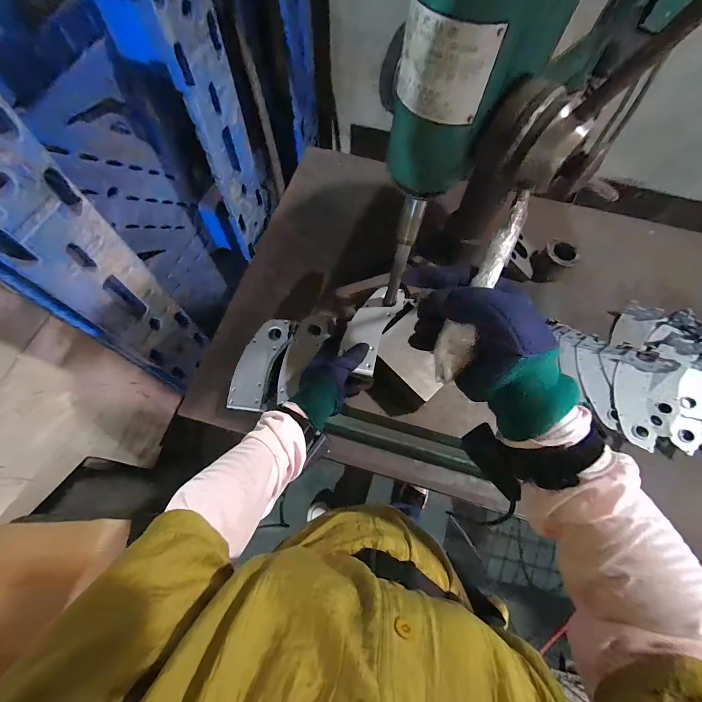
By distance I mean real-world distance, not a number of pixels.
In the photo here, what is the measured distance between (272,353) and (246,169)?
1.780 feet

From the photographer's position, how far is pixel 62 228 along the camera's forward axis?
47.7cm

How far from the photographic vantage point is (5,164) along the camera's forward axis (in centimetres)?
39.4

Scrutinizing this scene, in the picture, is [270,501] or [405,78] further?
[270,501]

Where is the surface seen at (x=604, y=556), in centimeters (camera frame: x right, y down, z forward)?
(19.2, 15.6, 25.5)

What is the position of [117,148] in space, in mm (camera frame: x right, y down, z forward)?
(-444, -385, 639)

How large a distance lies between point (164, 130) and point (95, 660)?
86.6 centimetres

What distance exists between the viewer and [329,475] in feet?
4.269

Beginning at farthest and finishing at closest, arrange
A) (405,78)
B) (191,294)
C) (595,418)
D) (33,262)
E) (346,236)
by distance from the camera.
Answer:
(191,294)
(346,236)
(595,418)
(33,262)
(405,78)

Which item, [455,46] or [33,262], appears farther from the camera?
[33,262]

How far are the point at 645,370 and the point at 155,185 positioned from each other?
1095 mm

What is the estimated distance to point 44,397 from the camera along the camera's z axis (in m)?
0.727

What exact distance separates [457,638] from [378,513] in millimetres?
228

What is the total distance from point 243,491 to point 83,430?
0.740 meters

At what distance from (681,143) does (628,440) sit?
1.020 meters

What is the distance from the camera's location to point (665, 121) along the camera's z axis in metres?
1.017

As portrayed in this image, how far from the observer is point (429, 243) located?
0.712 metres

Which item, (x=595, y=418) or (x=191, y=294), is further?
(x=191, y=294)

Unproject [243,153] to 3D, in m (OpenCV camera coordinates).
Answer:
(-0.264, -0.485, 0.824)

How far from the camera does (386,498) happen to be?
49.35 inches

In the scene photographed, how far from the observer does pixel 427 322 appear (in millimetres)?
302

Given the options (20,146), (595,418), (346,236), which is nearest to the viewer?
(20,146)

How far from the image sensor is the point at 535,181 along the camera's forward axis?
27.5 cm
